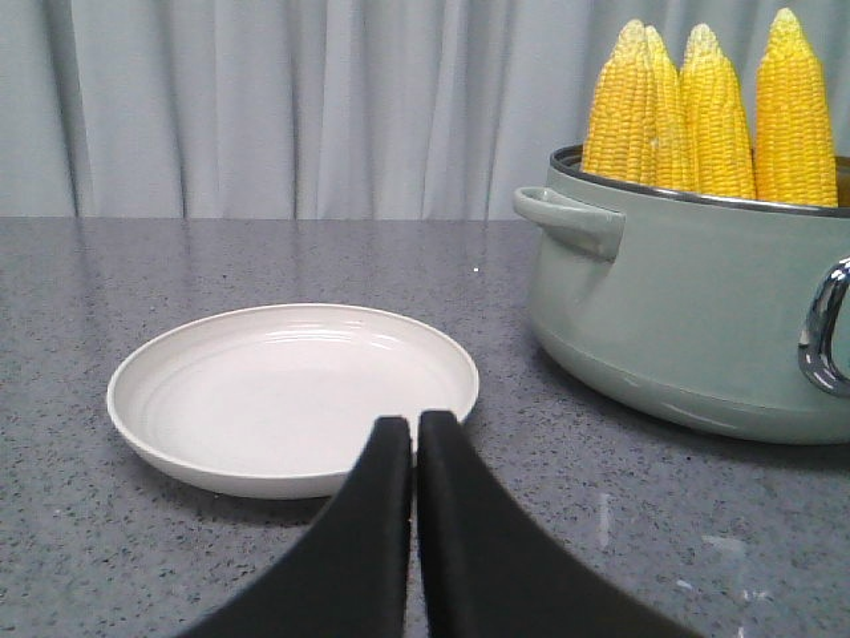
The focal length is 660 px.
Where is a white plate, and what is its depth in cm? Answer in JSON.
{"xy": [253, 402], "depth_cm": 37.3}
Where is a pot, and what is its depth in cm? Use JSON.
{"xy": [692, 306], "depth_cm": 32.8}
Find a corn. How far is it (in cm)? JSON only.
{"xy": [794, 153], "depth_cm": 43.7}
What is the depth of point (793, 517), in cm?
30.6
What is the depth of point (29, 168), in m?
0.751
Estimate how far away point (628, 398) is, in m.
0.366
